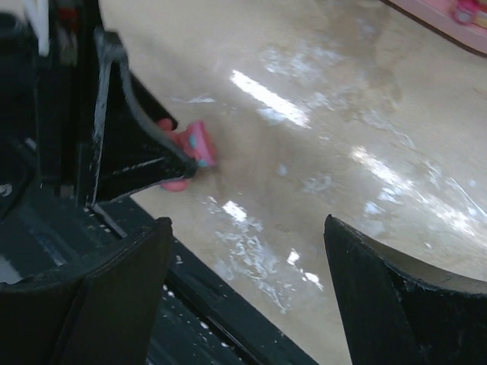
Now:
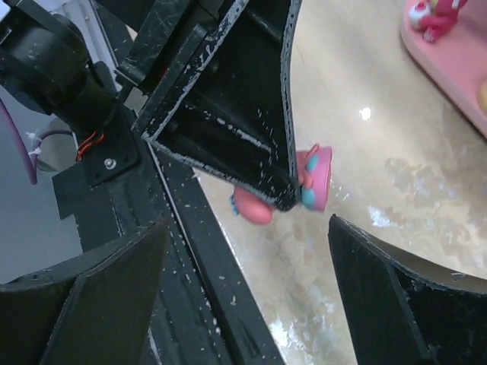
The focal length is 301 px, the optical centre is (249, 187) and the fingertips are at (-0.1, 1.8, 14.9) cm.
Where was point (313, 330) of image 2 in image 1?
[251, 254]
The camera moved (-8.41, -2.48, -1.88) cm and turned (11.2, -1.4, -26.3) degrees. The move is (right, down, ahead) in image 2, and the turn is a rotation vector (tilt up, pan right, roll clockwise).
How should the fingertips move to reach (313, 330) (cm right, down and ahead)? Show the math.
Match in image 1: (251, 254)
Lens distortion: small
Without the rotation = (251, 254) rotated by (-11.2, 1.4, 26.3) degrees = (213, 312)
Parallax in x = 213 - 313 = -100 px
Pixels from centre = 213 - 249 = -36 px
Depth = (focal length · move right - pixels from centre · move ahead) / parallax = (301 · (-8.41) - (-36) · (-1.88)) / (-100) = (-2531.41 - 67.68) / (-100) = -2599.09 / (-100) = 26.0 cm
Right of the camera ≈ 5.6 cm
Down from the camera ≈ 12.5 cm
Offset = (right, down, depth) - fingertips = (5.6, 12.5, 26.0) - (-0.1, 1.8, 14.9) = (5.7, 10.7, 11.1) cm
Between the fingers? no
